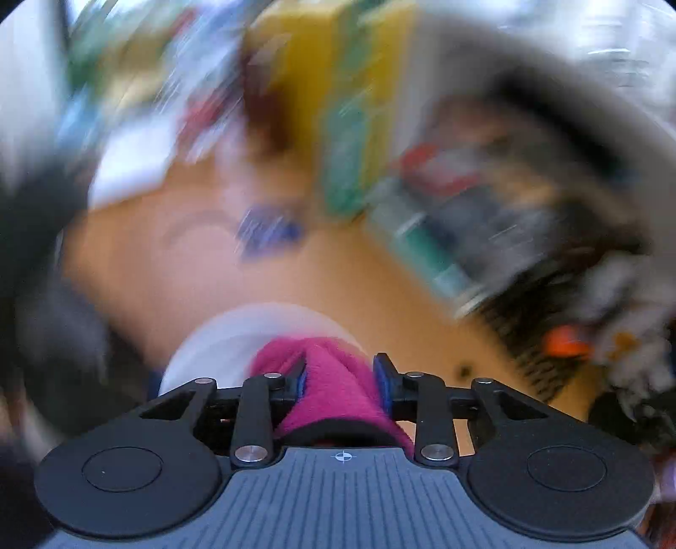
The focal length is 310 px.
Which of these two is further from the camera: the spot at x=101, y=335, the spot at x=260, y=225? The spot at x=260, y=225
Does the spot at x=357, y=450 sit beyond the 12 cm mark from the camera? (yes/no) No
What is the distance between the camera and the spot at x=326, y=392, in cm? ~9.5 cm
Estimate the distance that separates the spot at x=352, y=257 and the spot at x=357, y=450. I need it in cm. ~24.9 cm
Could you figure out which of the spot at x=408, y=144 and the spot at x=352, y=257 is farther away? The spot at x=352, y=257
